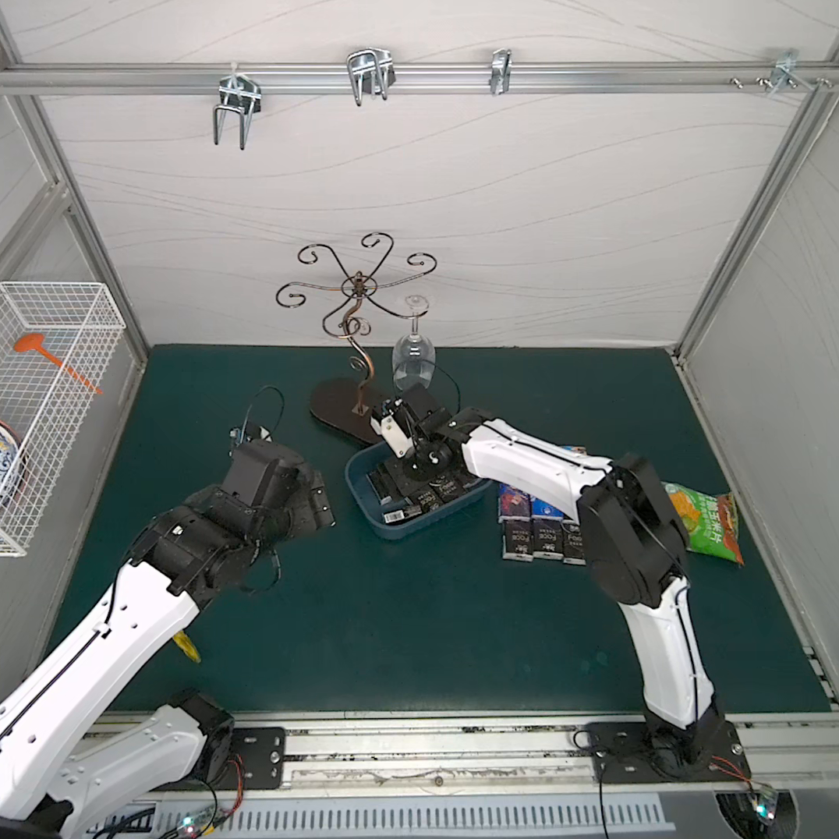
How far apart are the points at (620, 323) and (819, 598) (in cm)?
60.3
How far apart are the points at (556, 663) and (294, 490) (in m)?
0.517
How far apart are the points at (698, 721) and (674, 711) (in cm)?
2.5
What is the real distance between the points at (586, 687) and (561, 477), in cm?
42.3
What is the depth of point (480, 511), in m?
0.997
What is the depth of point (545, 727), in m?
0.789
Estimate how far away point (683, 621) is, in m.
0.597
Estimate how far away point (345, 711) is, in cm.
80.6
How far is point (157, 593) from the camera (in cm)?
46.9
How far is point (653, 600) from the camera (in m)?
0.564
